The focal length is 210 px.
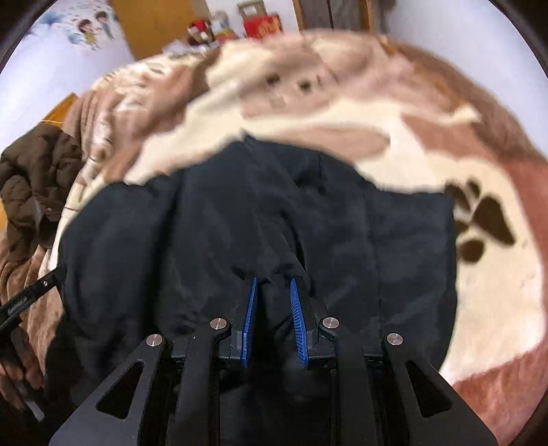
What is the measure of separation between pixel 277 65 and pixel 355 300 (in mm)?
476

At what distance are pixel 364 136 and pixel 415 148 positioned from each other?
0.077 metres

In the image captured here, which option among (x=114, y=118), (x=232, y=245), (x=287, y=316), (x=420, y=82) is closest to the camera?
(x=287, y=316)

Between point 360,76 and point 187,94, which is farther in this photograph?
point 187,94

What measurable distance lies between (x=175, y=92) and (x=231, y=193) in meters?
0.445

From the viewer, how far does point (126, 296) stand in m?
0.119

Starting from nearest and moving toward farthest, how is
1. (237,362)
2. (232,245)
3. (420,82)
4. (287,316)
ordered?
(237,362)
(287,316)
(232,245)
(420,82)

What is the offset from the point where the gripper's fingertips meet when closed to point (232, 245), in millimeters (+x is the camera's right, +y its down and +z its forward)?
(-27, -26, 5)

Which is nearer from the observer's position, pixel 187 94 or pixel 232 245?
pixel 232 245

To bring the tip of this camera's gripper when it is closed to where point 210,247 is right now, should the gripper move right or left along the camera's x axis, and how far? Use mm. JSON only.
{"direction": "left", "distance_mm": 44}

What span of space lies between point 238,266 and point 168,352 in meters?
0.073

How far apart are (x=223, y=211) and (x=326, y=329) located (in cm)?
10.7

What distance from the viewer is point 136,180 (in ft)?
1.109

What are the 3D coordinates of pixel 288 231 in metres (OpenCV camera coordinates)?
(0.010, 0.001, 0.133)

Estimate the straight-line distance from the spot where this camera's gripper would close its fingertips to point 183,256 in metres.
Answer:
0.069

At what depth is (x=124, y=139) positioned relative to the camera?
0.428 meters

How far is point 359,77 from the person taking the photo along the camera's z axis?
35.5 cm

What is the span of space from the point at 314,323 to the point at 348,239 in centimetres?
6.6

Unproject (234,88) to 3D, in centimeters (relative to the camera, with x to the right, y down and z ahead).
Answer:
(-8.3, -30.3, 37.3)

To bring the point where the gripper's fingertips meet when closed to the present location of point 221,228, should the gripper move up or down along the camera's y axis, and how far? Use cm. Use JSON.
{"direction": "up", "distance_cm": 3.7}

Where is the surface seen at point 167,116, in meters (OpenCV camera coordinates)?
(-0.260, -0.280, 0.418)

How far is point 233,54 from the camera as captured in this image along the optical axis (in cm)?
40.8

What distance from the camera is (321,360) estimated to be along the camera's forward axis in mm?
62

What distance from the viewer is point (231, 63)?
15.33 inches

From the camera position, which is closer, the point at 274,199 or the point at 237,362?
the point at 237,362

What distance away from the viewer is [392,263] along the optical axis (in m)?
0.116

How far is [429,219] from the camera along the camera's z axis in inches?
4.82
